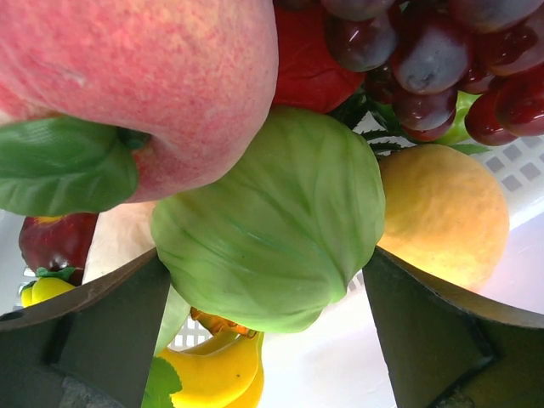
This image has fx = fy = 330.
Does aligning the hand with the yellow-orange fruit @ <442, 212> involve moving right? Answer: Yep.
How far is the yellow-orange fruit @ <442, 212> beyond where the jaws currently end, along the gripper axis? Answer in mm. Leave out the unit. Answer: 11
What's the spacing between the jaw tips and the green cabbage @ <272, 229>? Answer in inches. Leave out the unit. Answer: 1.8
